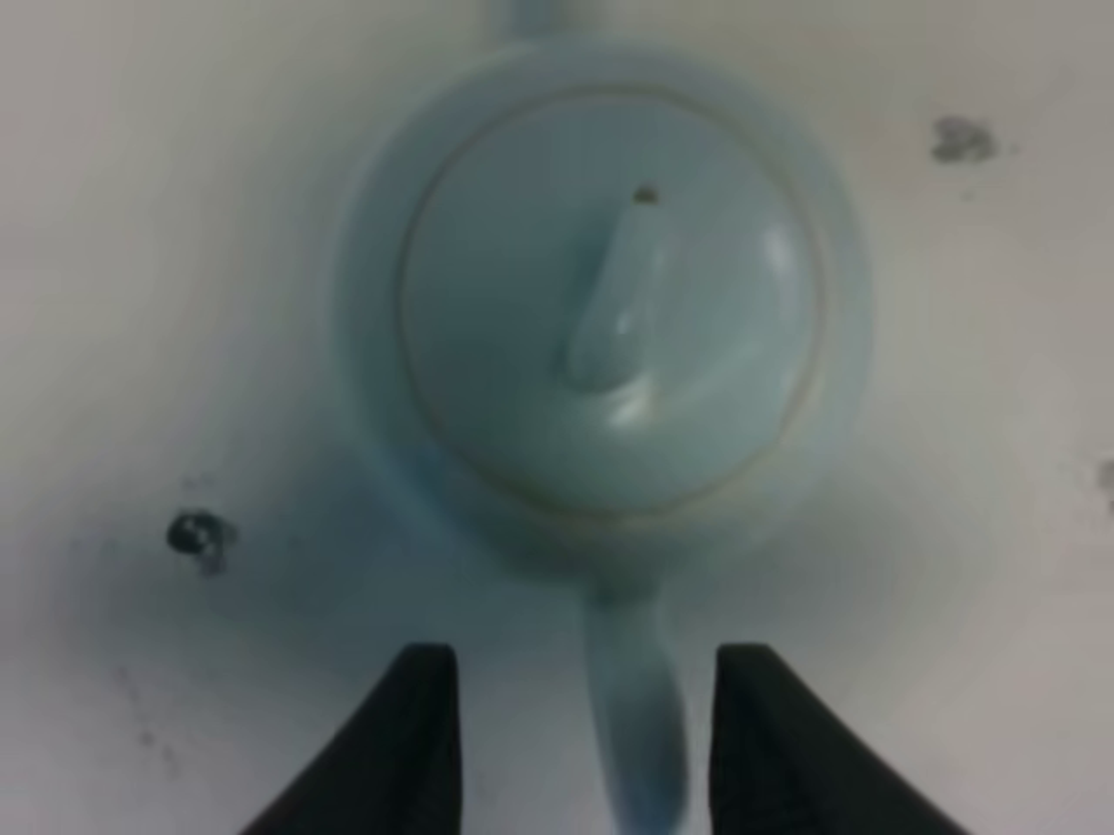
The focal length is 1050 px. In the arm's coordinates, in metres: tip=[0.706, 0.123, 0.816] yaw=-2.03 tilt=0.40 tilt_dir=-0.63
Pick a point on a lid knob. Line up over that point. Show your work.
Lid knob: pixel (613, 313)
Going straight down, the gripper lands at: (556, 586)
Offset right in the image: about 0.011 m
Offset up in the image: about 0.049 m
Image right, in the arm's axes = (cos(yaw), sin(yaw)) = (cos(-2.03), sin(-2.03)) = (-0.443, -0.896)
Image up, in the arm's axes = (-sin(yaw), cos(yaw)) = (0.896, -0.443)
Move = offset right * image right + offset up * image up = 0.011 * (-0.443, -0.896) + 0.049 * (0.896, -0.443) = (0.039, -0.032) m
Goal = tip + move = (0.706, 0.123) + (0.039, -0.032) = (0.745, 0.091) m
Distance to move = sqrt(0.039^2 + (-0.032)^2) = 0.050 m
Lined up already (within 0.02 m)? 0.050 >= 0.02, so no
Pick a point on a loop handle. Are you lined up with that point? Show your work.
Loop handle: pixel (639, 721)
Going straight down, the gripper lands at: (556, 586)
Offset right in the image: about 0.015 m
Offset up in the image: about -0.025 m
Image right, in the arm's axes = (cos(yaw), sin(yaw)) = (cos(-2.03), sin(-2.03)) = (-0.443, -0.896)
Image up, in the arm's axes = (-sin(yaw), cos(yaw)) = (0.896, -0.443)
Move = offset right * image right + offset up * image up = 0.015 * (-0.443, -0.896) + (-0.025) * (0.896, -0.443) = (-0.029, -0.002) m
Goal = tip + move = (0.706, 0.123) + (-0.029, -0.002) = (0.677, 0.121) m
Distance to move = sqrt((-0.029)^2 + (-0.002)^2) = 0.029 m
Lined up (within 0.02 m)? 0.029 >= 0.02, so no
